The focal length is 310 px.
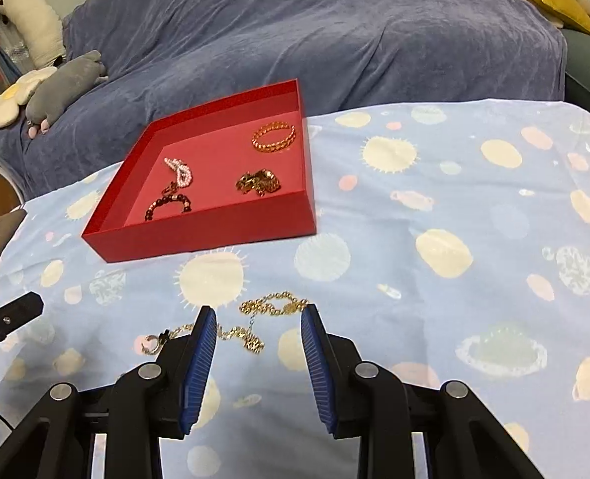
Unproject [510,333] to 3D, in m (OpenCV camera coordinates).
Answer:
(0.154, 0.066, 0.170)

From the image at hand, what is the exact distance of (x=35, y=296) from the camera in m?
0.158

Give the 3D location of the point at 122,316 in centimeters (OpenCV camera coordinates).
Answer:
(-16.0, 7.4, 24.9)

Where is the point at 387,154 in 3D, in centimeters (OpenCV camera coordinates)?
(10.2, -9.1, 31.4)

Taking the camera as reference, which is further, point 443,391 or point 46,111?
point 46,111

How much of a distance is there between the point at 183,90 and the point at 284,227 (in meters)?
0.713

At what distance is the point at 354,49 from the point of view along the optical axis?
2.223ft

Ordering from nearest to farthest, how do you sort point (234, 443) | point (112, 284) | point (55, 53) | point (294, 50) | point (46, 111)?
point (234, 443), point (112, 284), point (294, 50), point (46, 111), point (55, 53)

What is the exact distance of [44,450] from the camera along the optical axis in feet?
0.123

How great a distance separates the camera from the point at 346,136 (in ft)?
1.155

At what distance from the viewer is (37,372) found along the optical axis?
212 mm

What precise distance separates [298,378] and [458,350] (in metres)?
0.110

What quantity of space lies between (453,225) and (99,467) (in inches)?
13.74

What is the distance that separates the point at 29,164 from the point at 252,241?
4.064ft

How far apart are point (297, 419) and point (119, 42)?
1.596 meters

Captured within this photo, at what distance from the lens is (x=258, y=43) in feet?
2.443

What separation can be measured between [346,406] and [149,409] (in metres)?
0.051

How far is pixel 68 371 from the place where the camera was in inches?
8.38

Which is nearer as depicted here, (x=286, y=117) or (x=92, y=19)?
(x=286, y=117)

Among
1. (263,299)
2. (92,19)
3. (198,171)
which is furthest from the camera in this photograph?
(92,19)

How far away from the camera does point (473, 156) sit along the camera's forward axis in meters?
0.287

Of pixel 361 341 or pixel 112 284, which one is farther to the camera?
pixel 112 284

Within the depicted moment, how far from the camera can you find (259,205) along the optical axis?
0.238 metres
